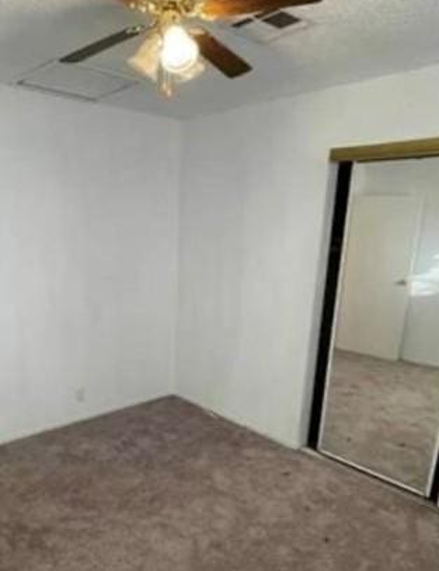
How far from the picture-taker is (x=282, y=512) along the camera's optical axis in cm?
245

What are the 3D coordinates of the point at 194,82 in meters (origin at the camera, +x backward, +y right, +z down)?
(-2.74, -0.17, -1.14)

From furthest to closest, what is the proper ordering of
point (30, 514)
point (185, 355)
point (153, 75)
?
1. point (185, 355)
2. point (30, 514)
3. point (153, 75)

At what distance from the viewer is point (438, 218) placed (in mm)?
2919

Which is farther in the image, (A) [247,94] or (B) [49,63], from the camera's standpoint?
(A) [247,94]

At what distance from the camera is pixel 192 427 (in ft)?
11.2

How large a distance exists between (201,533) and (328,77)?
2522 millimetres

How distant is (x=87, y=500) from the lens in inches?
95.2

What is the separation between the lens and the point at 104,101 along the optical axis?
124 inches

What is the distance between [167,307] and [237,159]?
1.33 metres

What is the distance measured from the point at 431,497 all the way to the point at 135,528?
5.48 feet

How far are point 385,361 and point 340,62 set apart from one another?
1985 millimetres

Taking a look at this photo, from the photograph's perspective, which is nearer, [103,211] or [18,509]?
[18,509]

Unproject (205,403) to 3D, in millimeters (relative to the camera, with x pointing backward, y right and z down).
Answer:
(-3757, -136, 997)

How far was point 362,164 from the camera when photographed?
2.91 metres

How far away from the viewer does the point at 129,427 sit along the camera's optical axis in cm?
335

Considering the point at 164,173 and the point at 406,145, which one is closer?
the point at 406,145

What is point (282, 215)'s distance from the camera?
3139 millimetres

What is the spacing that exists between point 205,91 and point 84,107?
0.85 m

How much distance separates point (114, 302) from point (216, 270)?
831mm

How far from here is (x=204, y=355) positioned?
374 cm

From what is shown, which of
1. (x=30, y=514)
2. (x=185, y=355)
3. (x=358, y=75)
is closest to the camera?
(x=30, y=514)

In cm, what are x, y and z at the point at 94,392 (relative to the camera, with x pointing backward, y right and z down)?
(-346, -100, 85)
